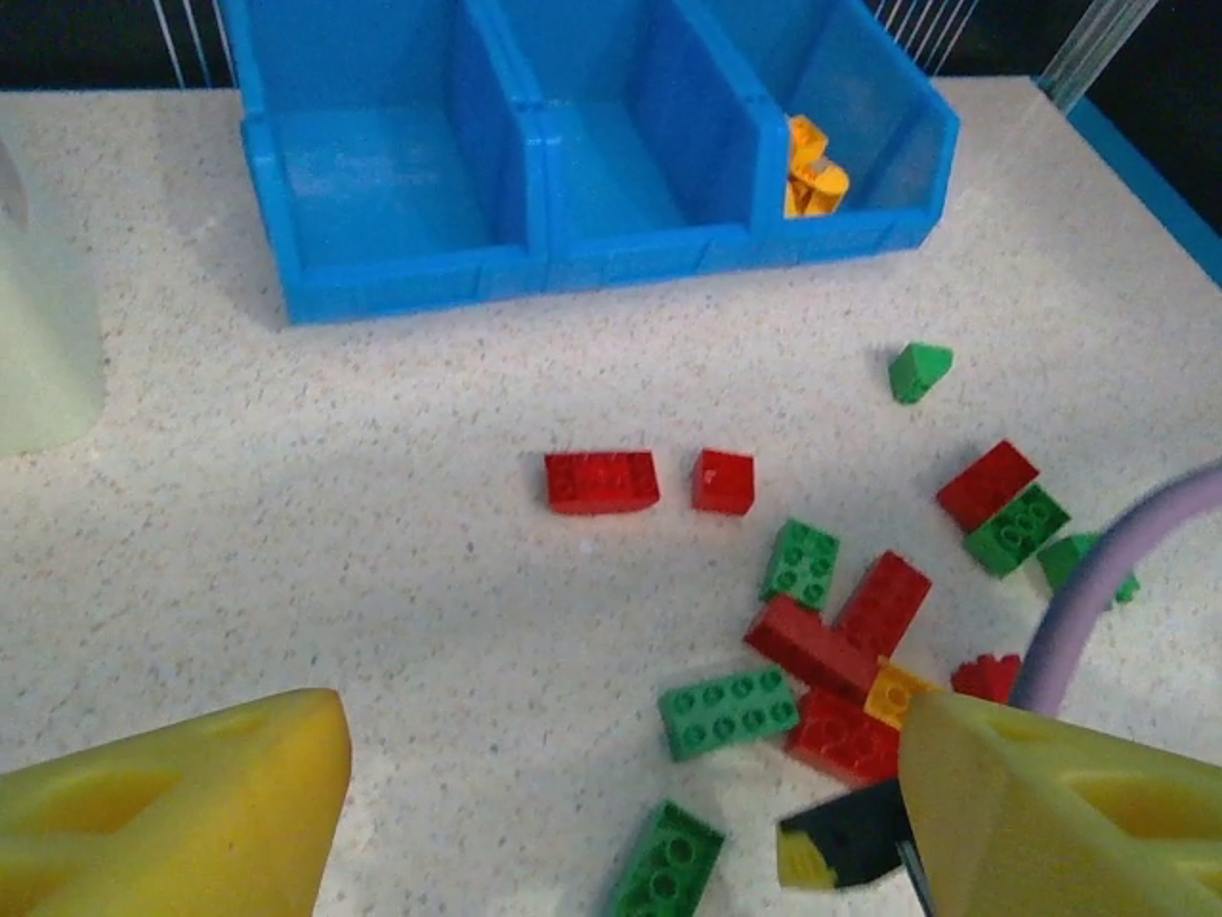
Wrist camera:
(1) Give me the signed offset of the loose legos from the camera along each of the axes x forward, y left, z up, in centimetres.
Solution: 41.1, -15.2, -8.3
